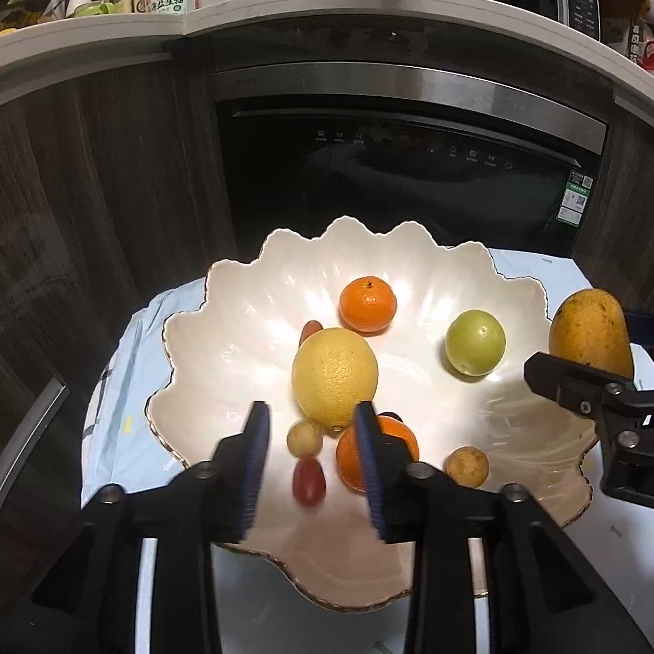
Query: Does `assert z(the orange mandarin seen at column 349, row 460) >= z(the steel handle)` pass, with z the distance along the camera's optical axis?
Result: no
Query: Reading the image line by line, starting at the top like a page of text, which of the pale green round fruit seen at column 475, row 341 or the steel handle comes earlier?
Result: the steel handle
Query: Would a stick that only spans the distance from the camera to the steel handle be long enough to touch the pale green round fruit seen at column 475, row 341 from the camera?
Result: yes
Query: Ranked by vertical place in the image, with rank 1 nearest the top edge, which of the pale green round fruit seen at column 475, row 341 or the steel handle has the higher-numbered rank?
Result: the pale green round fruit
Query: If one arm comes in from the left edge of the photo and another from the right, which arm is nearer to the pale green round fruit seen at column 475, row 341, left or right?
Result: right
